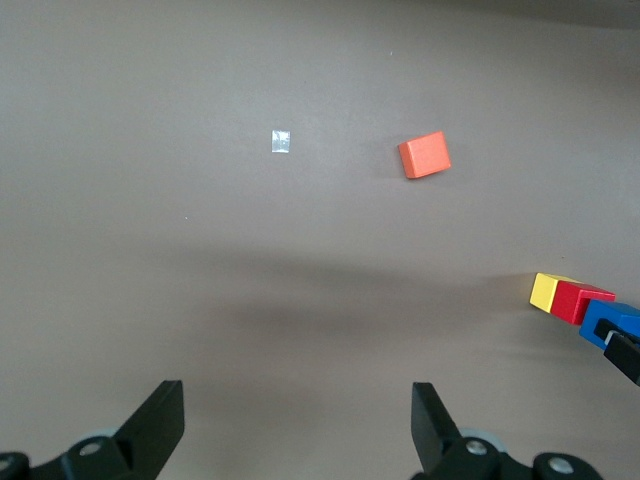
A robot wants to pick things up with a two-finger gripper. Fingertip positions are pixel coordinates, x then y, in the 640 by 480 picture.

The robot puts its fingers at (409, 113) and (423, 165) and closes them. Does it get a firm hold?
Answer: No

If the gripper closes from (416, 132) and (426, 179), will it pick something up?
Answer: Yes

